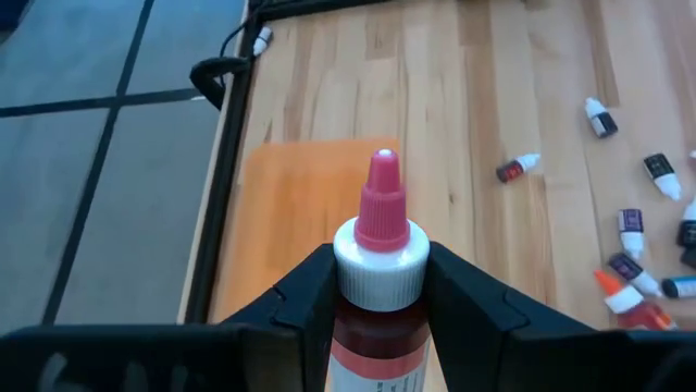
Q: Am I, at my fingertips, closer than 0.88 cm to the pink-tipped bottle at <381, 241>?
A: no
